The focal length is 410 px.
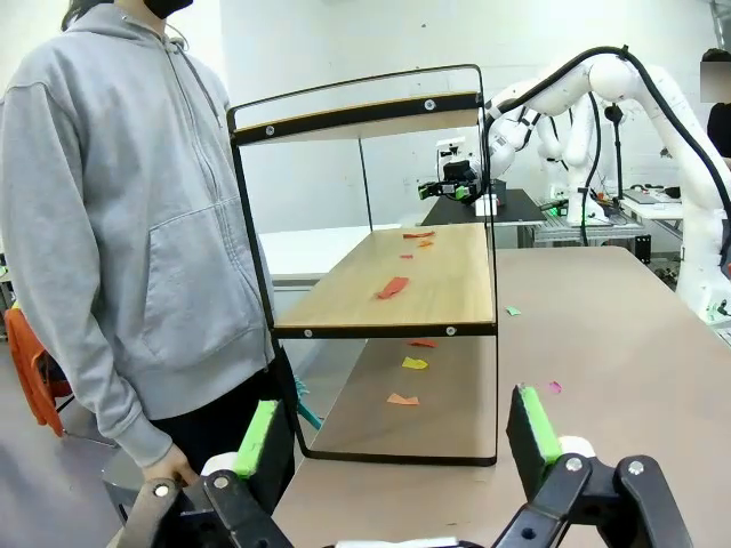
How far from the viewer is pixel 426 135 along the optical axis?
3372 mm

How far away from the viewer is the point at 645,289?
707mm

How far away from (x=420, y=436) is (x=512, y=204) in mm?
2039

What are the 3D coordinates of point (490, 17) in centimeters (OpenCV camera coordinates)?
(105.1, -222.1, 288.7)

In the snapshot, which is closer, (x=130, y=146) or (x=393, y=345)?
(x=130, y=146)

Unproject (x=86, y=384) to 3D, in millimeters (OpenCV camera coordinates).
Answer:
(-341, 126, 412)

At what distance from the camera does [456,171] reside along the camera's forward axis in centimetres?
99.4

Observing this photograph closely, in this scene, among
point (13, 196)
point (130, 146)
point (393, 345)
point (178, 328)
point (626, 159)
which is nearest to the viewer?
point (13, 196)

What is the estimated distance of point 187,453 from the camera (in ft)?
1.87

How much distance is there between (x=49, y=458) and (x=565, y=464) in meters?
2.42

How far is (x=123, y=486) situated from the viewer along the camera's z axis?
2.899ft

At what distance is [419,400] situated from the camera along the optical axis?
50.5 centimetres

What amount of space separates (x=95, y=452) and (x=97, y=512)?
455 millimetres

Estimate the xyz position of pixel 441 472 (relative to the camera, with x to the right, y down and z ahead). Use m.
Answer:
(0.075, 0.191, 0.379)

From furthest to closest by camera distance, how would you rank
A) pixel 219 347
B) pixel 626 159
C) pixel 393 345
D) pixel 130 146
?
pixel 626 159
pixel 393 345
pixel 219 347
pixel 130 146

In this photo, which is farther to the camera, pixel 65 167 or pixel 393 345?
pixel 393 345

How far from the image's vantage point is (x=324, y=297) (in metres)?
0.43

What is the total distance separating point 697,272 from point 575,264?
1.052ft

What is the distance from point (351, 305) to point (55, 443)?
2.30m

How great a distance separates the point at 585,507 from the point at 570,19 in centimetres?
387.6

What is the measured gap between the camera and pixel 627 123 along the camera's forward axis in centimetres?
287.9

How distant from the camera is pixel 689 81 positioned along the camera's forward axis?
2.58 metres
